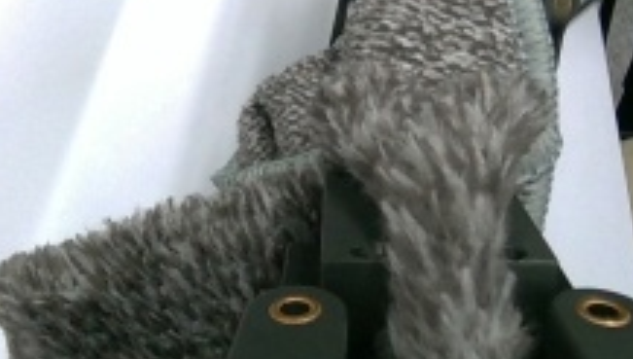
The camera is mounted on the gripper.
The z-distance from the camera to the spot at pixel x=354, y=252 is 0.082 metres.
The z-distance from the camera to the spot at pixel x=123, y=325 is 0.102 metres.
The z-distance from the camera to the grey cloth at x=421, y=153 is 0.084 metres.
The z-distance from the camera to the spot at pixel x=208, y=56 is 0.295 metres.
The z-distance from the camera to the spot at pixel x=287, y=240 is 0.101 metres.
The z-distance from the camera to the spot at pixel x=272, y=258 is 0.102 metres.
